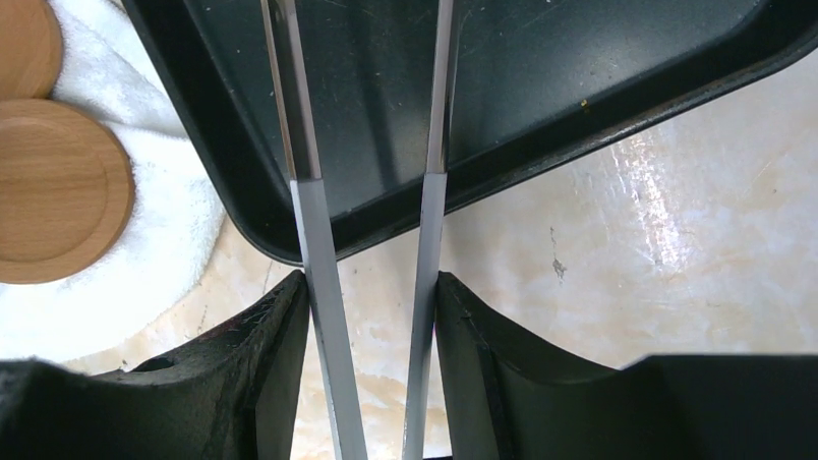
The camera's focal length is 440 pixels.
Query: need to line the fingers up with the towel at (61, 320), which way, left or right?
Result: Left
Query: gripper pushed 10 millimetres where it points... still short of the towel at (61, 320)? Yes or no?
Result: Yes
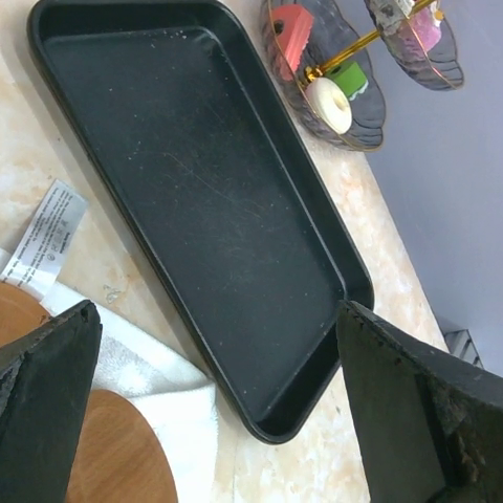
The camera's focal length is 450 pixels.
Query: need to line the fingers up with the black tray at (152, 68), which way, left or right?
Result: Left
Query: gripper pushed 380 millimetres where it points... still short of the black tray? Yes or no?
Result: No
